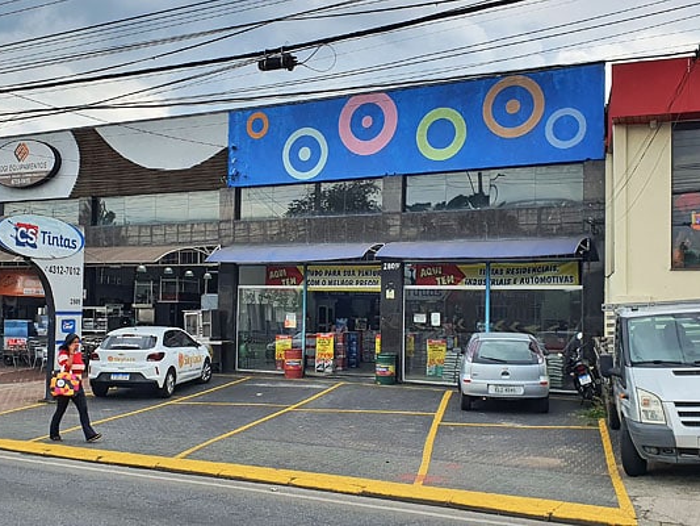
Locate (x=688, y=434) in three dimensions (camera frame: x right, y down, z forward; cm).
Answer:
(373, 189, 839)

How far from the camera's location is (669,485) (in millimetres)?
8667

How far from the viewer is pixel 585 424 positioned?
1309cm

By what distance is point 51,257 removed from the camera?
612 inches

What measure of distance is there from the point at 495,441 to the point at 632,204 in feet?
19.5

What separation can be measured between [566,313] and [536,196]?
282 cm

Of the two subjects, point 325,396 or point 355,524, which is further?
point 325,396

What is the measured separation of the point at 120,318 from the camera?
76.7ft

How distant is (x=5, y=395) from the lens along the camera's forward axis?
54.6 feet

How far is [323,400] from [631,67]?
8.96 meters

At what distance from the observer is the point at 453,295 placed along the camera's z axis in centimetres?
1843

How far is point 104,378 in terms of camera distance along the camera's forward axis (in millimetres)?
15867

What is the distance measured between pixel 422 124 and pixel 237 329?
24.6 feet

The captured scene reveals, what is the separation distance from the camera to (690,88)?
550 inches

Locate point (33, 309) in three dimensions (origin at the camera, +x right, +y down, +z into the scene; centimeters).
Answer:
(-1079, 159, 2546)

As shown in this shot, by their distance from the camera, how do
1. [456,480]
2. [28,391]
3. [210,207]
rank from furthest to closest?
[210,207] > [28,391] > [456,480]

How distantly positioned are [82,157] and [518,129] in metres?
13.5

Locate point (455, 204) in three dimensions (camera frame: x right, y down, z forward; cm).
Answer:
(259, -144, 1865)

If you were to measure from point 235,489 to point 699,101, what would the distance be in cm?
1086

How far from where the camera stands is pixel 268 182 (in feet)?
67.7

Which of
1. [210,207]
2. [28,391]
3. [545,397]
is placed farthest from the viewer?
[210,207]

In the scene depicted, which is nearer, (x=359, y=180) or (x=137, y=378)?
(x=137, y=378)

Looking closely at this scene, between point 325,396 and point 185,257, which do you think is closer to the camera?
point 325,396
